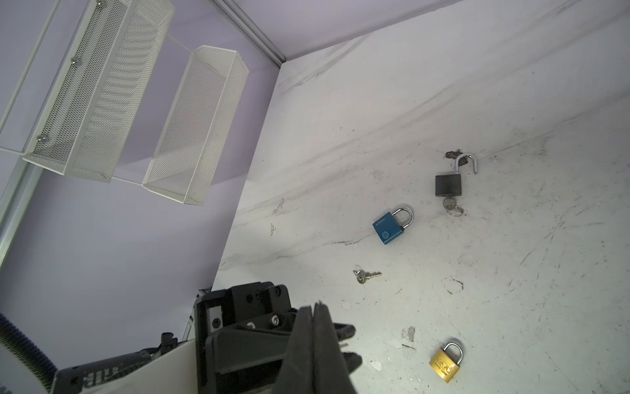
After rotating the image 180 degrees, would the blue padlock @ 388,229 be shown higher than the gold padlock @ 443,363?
No.
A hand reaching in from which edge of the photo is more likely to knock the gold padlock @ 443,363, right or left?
Right.
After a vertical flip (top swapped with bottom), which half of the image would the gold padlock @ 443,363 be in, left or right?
Right.
